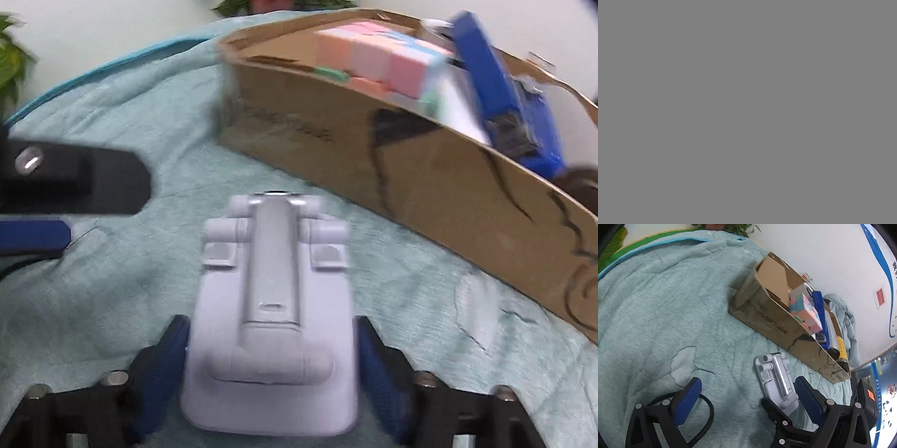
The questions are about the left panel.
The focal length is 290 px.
Q1. What's the pale grey folding phone stand seen at (272, 317)'s width? I need it in inches. Leave out the unit.
A1. 2.5

Q2. Quick one: the teal quilted blanket seen at (86, 294) or the pale grey folding phone stand seen at (272, 317), which is farther out from the camera?
A2. teal quilted blanket

Q3. The open cardboard box seen at (435, 159) — depth? I need it in inches. Leave out the unit.
A3. 4.3

